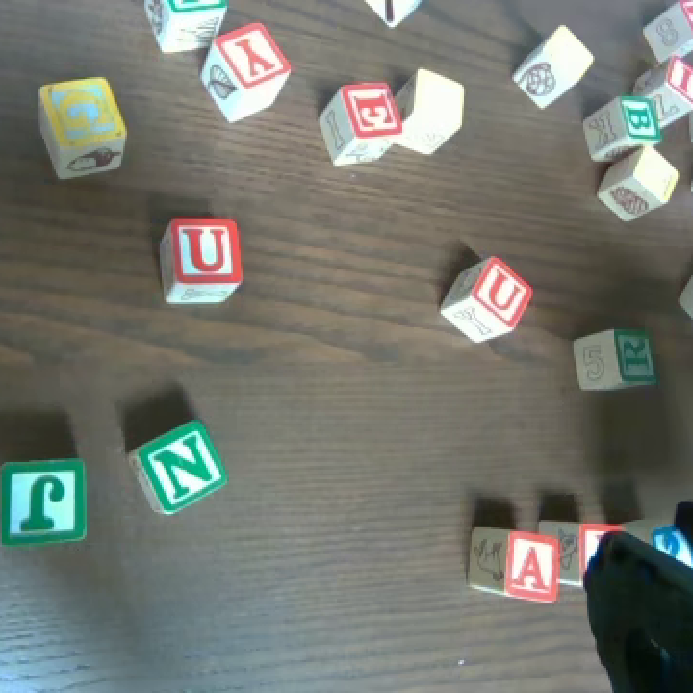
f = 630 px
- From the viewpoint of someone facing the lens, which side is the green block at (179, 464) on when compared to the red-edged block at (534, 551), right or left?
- right
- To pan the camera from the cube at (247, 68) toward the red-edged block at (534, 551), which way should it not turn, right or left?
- left
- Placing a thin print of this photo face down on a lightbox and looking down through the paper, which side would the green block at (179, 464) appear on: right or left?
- right
